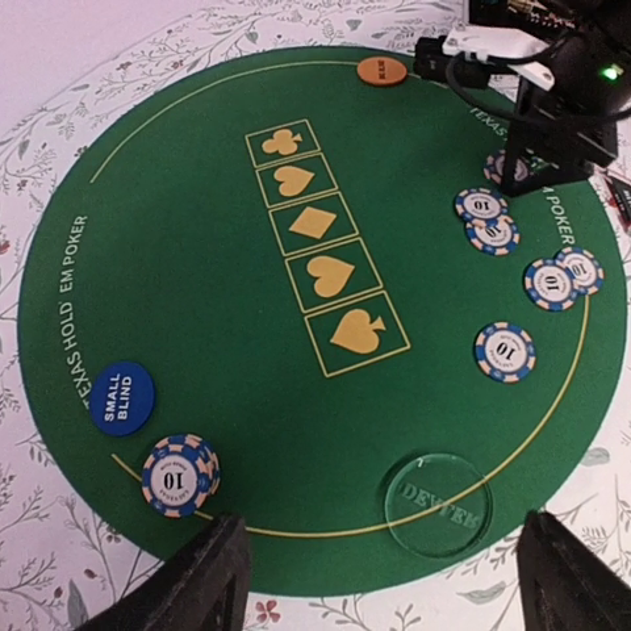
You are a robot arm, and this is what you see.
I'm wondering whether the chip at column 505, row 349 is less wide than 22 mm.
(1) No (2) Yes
(1) No
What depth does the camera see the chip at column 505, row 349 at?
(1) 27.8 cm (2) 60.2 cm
(1) 27.8 cm
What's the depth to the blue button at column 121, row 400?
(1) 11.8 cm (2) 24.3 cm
(2) 24.3 cm
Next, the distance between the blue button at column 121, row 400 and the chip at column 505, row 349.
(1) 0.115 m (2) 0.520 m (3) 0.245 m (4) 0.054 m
(3) 0.245 m
